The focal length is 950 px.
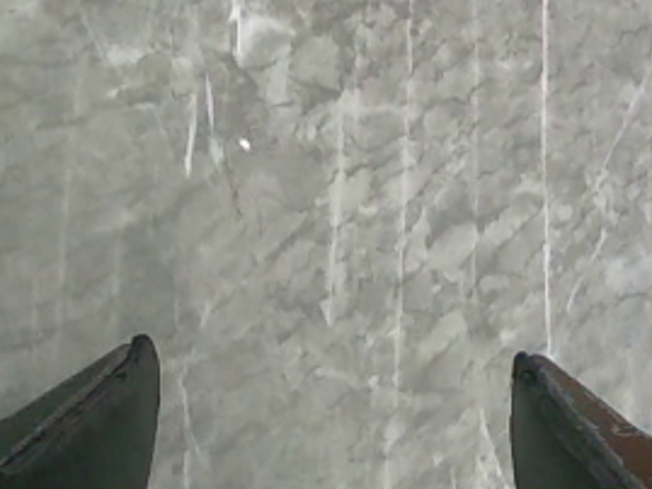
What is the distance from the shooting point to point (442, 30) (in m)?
0.343

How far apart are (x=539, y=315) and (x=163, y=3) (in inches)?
7.05

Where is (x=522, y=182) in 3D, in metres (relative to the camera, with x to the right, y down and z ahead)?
(0.075, -0.024, 0.360)

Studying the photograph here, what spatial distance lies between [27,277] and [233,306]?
0.195ft

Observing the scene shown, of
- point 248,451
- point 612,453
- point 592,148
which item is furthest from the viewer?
point 592,148

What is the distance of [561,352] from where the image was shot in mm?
359

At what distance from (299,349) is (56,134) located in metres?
0.093

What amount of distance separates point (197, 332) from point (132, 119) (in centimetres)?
6.0

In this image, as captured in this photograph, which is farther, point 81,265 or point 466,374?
point 466,374

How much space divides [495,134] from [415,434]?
118 millimetres

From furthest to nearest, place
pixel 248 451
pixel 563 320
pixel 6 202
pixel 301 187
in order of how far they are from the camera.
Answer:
pixel 563 320, pixel 301 187, pixel 248 451, pixel 6 202

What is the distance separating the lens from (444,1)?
0.347m

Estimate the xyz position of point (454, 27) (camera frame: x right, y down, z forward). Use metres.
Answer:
(0.047, -0.080, 0.348)

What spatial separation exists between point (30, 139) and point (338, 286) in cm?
10.3

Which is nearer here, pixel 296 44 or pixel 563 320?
pixel 296 44

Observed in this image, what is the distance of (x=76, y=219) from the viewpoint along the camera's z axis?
244mm

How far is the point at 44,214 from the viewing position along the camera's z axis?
239 millimetres

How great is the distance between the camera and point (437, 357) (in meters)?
0.317

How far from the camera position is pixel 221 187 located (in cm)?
27.3

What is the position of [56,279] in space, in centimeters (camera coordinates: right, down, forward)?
(-6.7, 0.9, 23.8)

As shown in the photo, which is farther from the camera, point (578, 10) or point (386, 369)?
point (578, 10)

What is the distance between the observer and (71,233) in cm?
24.3

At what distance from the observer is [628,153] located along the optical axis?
0.410m
